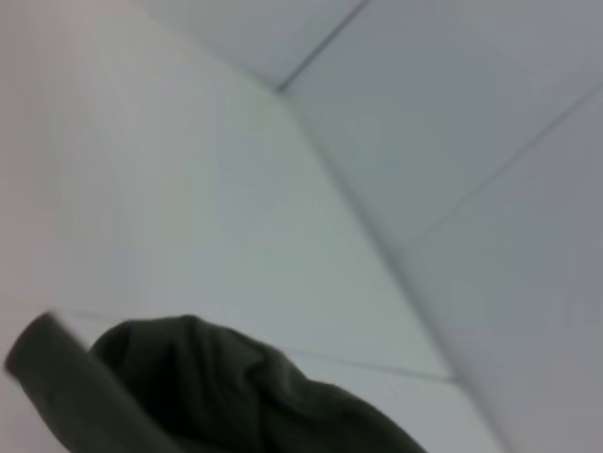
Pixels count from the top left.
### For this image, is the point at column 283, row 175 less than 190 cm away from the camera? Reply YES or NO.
YES

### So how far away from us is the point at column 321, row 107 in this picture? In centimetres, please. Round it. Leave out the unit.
121

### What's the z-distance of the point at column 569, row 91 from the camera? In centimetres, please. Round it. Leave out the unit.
97

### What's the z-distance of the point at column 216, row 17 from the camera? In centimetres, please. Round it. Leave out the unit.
105

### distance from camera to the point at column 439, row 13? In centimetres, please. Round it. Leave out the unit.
110

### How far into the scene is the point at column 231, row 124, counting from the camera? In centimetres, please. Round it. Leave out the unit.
89

